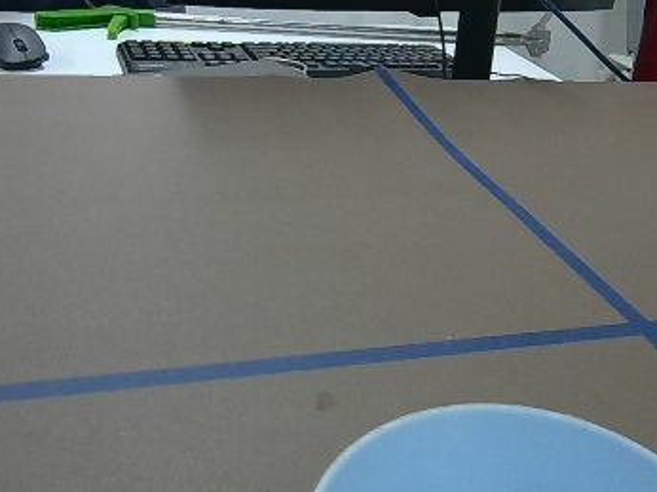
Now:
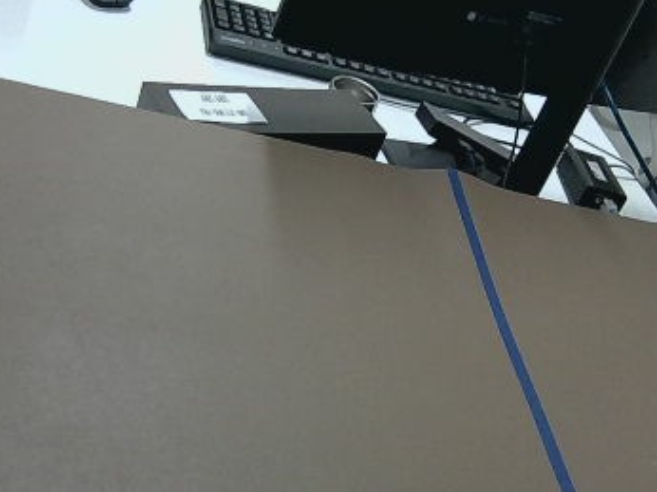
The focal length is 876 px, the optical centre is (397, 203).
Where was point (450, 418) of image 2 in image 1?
[417, 222]
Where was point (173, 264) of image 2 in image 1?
[84, 160]
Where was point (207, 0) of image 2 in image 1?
[122, 46]
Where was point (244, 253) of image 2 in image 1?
[163, 146]
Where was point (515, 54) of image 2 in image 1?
out of view
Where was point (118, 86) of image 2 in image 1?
hidden
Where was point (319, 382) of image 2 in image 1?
[261, 215]
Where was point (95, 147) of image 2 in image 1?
out of view
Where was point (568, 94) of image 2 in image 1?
out of view
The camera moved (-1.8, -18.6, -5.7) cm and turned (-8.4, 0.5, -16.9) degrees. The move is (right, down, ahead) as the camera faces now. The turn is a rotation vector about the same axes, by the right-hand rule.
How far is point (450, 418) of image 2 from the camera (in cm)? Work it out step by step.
Match in image 1: (417, 222)
Lens distortion: small
Corrected for the turn = (417, 222) rotated by (8.4, -0.5, 16.9) degrees = (422, 99)
Parallax in y = 99 − 418 = -319 px
Pixels from centre = 99 − 203 = -104 px
Depth = (focal length × move down − pixels from centre × move ahead) / parallax = (876 × (-18.6) − (-104) × (-5.7)) / (-319) = (-16293.6 − 592.8) / (-319) = -16886.4 / (-319) = 52.9 cm
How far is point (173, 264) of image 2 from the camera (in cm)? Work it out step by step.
Match in image 1: (84, 160)
Lens distortion: small
Corrected for the turn = (84, 160) rotated by (8.4, -0.5, 16.9) degrees = (113, -63)
Parallax in y = -63 − 264 = -327 px
Pixels from centre = -63 − 203 = -266 px
Depth = (focal length × move down − pixels from centre × move ahead) / parallax = (876 × (-18.6) − (-266) × (-5.7)) / (-327) = (-16293.6 − 1516.2) / (-327) = -17809.8 / (-327) = 54.5 cm
